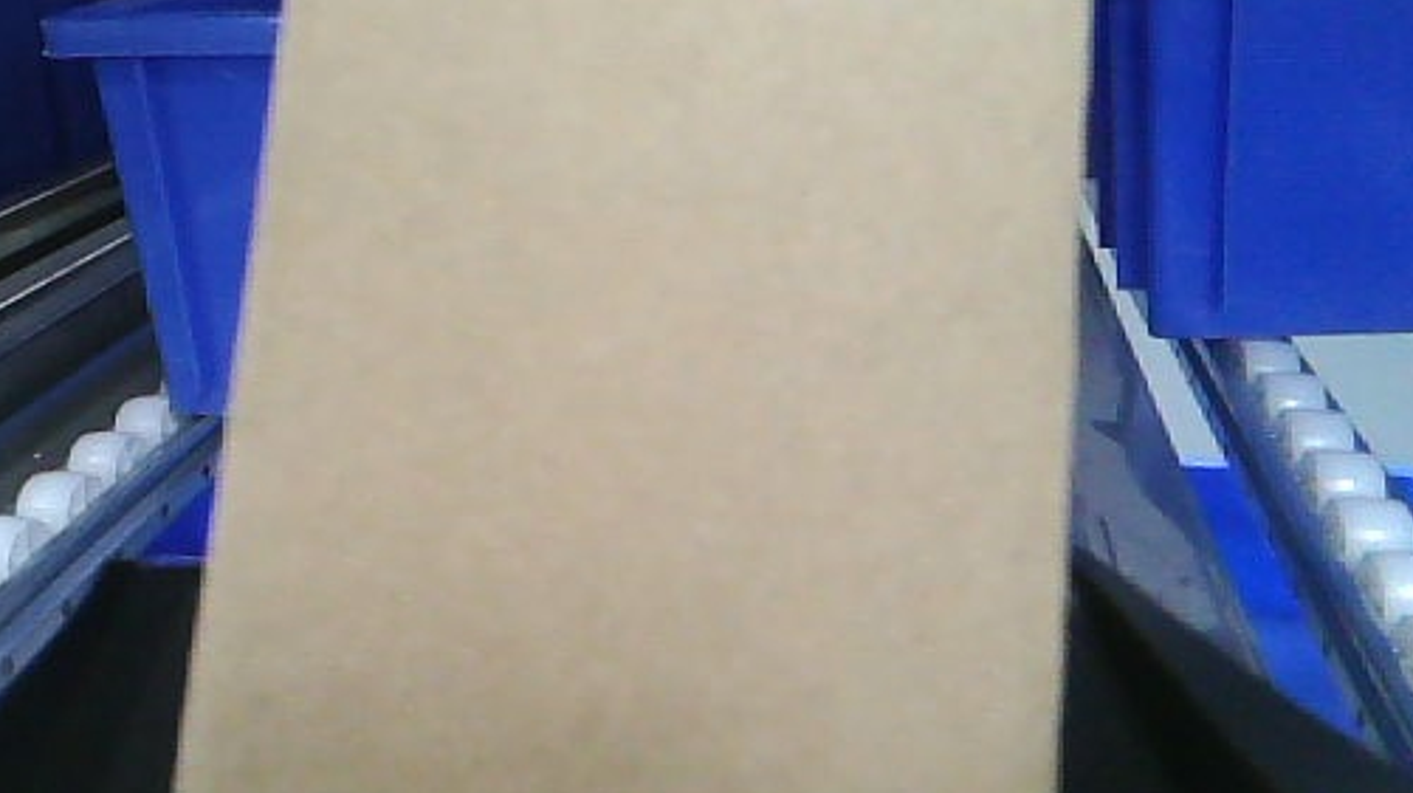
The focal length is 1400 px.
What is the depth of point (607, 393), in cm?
8.2
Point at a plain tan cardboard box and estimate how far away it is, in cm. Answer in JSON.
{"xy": [627, 664], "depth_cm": 8.1}
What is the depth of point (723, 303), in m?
0.08
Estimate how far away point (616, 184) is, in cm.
8.1
